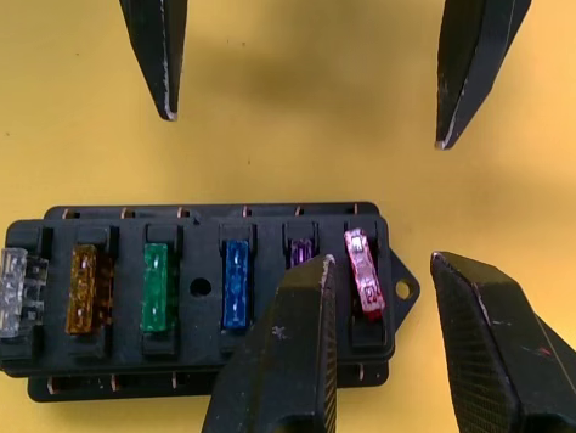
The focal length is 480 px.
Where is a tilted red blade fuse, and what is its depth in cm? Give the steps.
Location: (362, 273)
Edges: (352, 230), (377, 318)
Apparent span = sqrt((377 - 352)^2 + (318 - 230)^2) = 91 px
True span: about 2.3 cm
Distance from the camera = focal length * true span / apparent span = 480 * 2.3 / 91 = 12.1 cm
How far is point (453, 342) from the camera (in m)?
0.090
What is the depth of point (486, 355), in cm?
6.8
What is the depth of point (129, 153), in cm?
14.7
